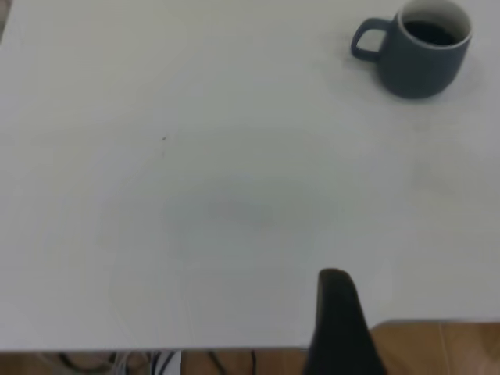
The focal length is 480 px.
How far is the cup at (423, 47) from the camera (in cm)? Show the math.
Real size ≈ 9.9 cm
Opposite edges: (394, 18), (454, 77)
Size in the image = √((454 − 394)² + (77 − 18)²) = 84 px
Distance = focal length × real size / size in the image = 480 × 9.9 / 84 = 56.6 cm
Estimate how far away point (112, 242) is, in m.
0.502
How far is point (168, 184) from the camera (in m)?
0.529
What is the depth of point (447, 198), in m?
0.519
